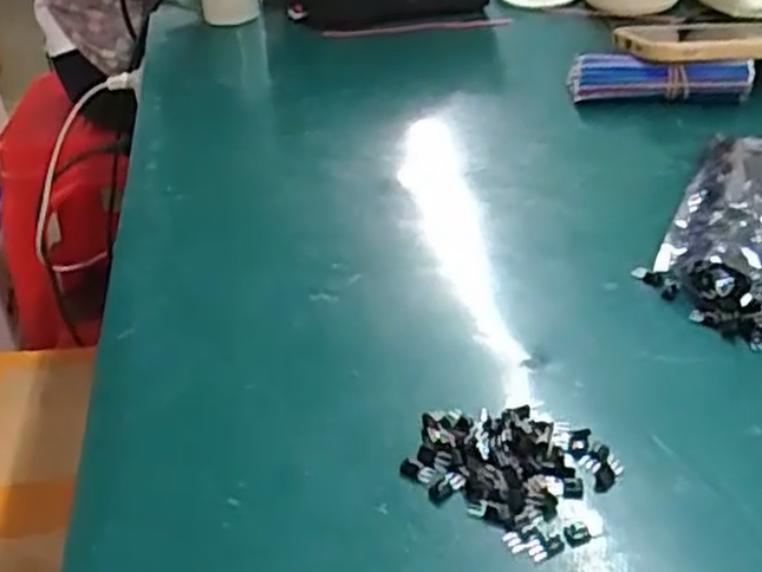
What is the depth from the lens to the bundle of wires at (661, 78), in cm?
52.8
